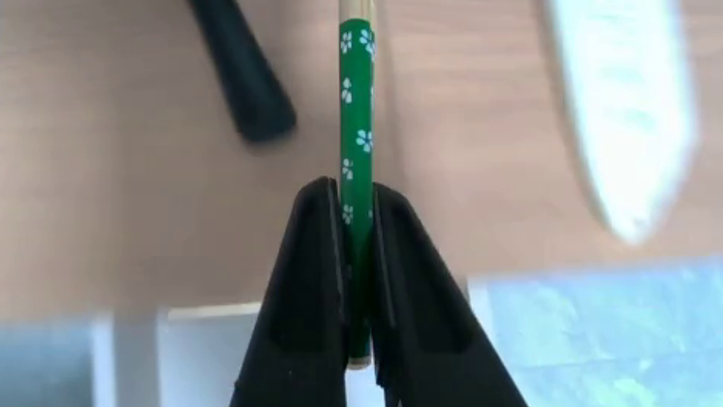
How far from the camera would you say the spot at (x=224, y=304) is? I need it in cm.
Maybe 19.3cm.
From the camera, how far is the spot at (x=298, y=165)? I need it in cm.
It's about 20.7cm away.
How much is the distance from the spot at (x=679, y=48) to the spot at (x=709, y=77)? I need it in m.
0.019m or so.
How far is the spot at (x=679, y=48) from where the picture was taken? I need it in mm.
The spot at (x=679, y=48) sits about 243mm away.
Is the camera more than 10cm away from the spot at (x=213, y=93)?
yes
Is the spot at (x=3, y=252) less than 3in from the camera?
no
